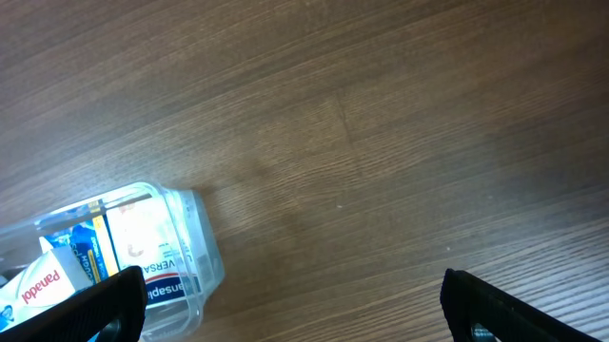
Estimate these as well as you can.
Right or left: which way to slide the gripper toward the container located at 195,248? left
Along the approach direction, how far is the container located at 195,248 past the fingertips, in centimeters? 18
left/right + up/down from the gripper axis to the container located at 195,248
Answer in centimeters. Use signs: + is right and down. -11, 13
